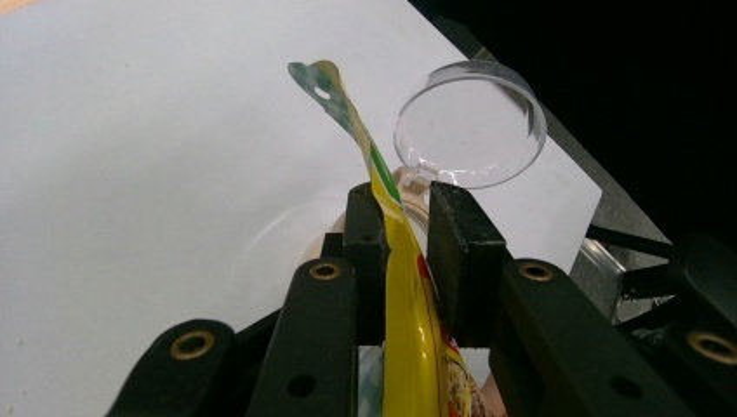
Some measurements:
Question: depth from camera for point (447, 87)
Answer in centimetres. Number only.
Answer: 18.6

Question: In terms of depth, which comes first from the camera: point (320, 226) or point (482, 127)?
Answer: point (482, 127)

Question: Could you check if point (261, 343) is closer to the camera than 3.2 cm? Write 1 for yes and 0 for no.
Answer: 0

